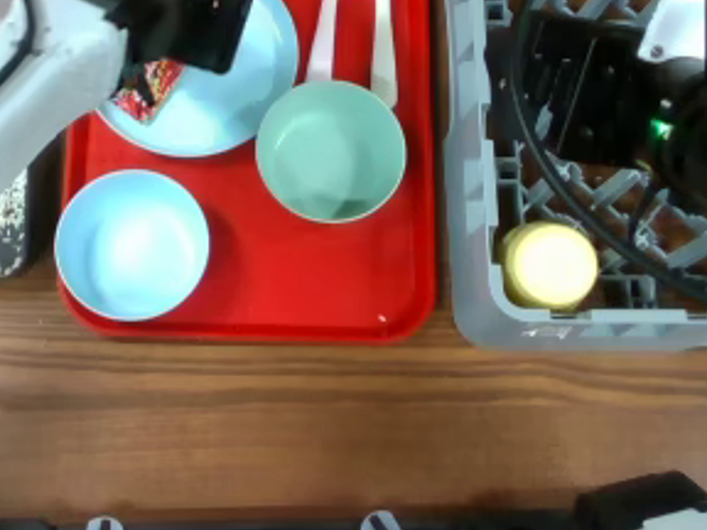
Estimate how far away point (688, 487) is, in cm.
70.2
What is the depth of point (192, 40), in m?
0.814
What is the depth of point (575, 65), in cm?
54.3
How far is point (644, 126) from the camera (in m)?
0.523
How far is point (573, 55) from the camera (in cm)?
54.6
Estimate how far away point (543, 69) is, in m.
0.554
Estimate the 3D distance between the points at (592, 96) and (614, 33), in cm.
3.2
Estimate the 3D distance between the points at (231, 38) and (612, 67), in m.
0.344
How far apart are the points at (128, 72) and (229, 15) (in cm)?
17.5
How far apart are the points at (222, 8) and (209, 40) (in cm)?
2.5
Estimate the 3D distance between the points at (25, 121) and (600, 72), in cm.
27.7
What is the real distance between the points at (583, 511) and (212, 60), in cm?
39.4
